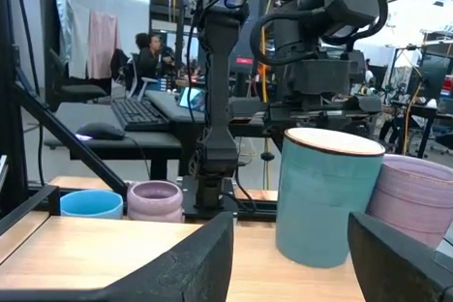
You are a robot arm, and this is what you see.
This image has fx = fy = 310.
**To push the purple mug at (412, 203) aside, should the gripper travel along the right or left part of the frame?**
Right.

**Compared with the purple mug at (412, 203), which side edge of the frame is the green mug at (320, 196) farther from, left or right?**
Right.

